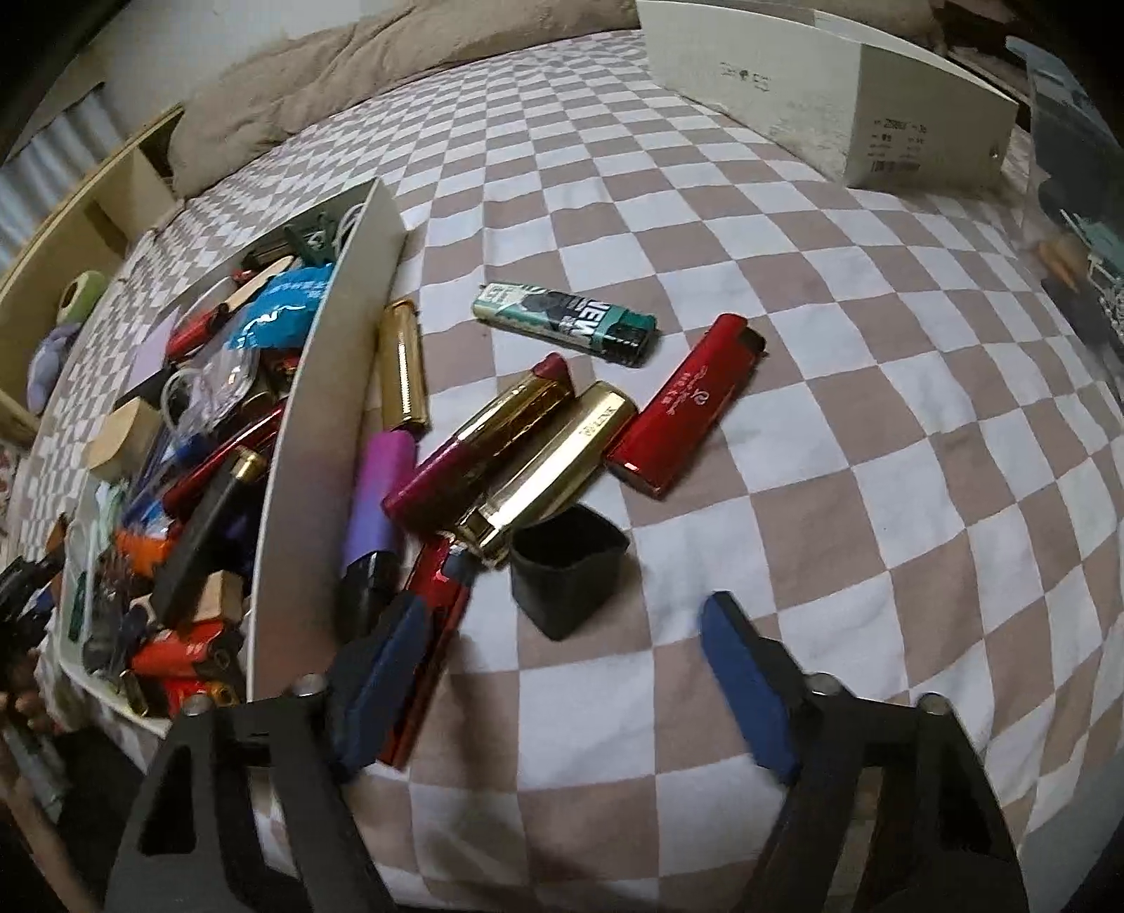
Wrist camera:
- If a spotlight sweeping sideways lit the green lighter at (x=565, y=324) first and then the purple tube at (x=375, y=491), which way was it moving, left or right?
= left
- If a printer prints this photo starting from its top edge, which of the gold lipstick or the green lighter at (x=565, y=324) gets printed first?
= the green lighter
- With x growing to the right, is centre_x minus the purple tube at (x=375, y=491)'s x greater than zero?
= yes
